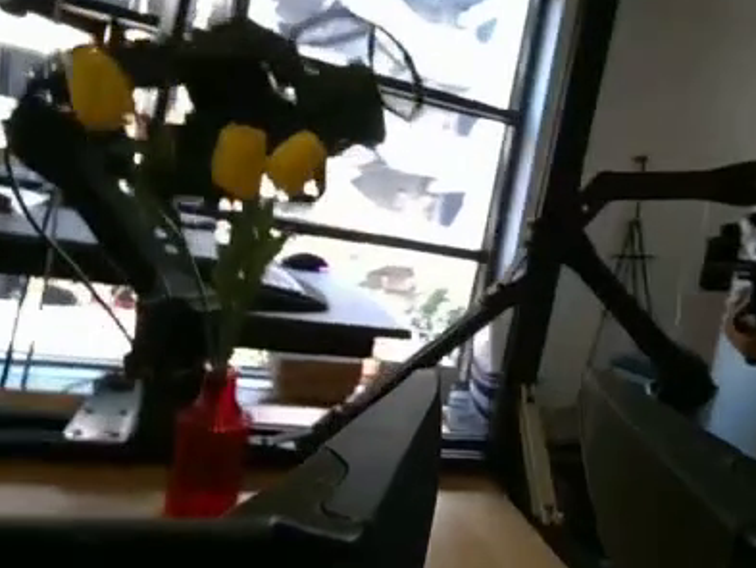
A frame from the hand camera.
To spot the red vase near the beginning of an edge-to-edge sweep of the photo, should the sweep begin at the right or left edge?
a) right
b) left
b) left
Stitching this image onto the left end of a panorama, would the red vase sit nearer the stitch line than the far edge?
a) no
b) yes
a) no
